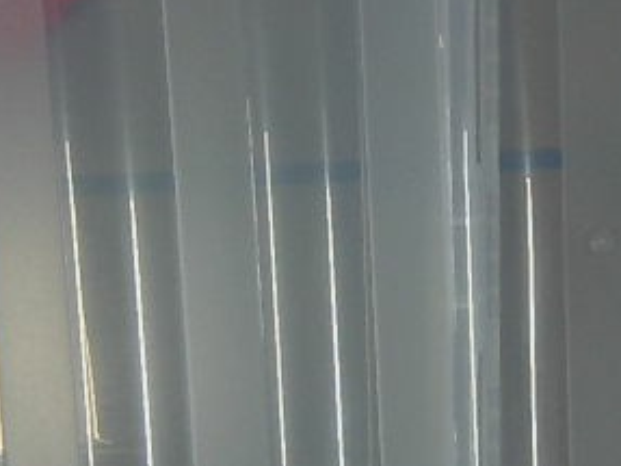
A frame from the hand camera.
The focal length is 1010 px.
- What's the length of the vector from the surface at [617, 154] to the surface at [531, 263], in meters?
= 0.068
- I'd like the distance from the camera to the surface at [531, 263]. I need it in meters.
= 0.490
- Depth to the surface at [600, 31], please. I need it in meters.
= 0.472
